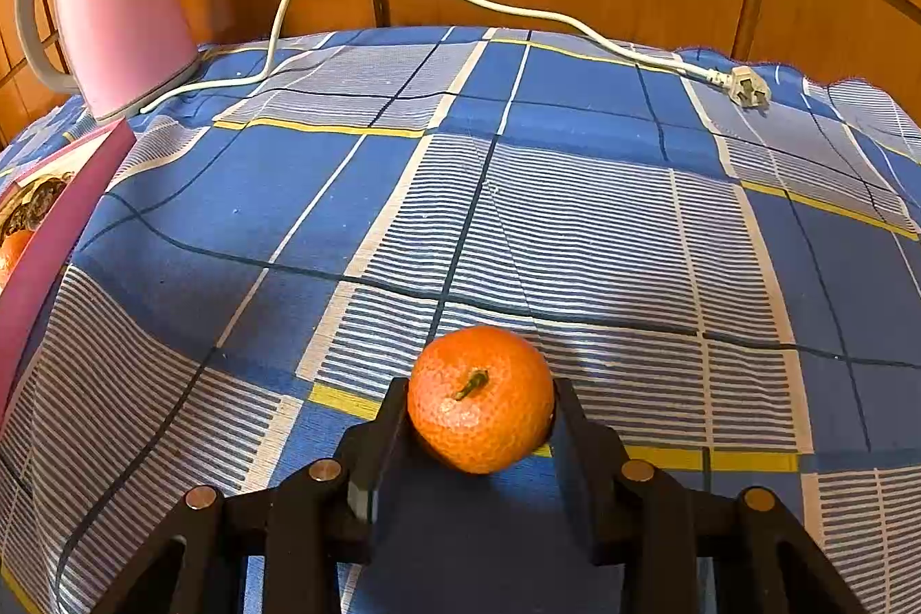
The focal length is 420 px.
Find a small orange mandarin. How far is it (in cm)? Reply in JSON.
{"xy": [480, 397], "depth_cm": 9.3}
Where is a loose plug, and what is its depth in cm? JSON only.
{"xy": [748, 87], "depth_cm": 25.1}
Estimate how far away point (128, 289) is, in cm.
13.6
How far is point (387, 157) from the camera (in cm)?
20.7
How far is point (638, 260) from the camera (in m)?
0.16
